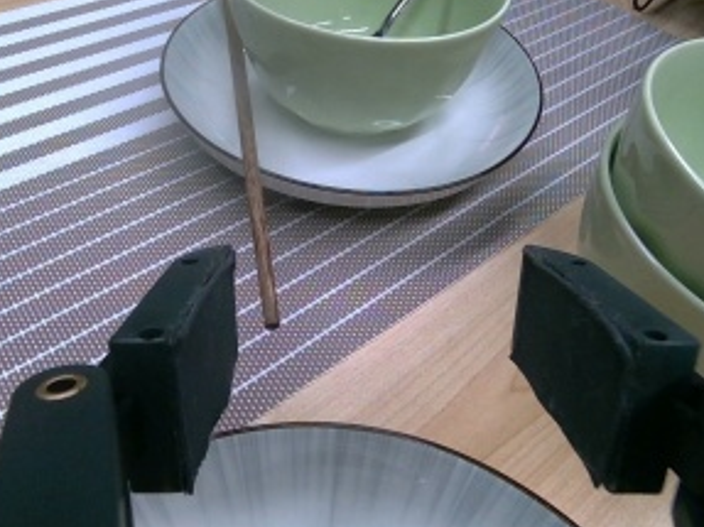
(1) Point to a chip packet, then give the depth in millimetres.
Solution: I can't answer that: there isn't a chip packet in the photo.
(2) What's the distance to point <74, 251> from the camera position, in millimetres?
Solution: 208mm
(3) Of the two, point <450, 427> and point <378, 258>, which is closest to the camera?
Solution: point <450, 427>
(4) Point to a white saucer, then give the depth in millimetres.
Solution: <469, 118>, 268mm
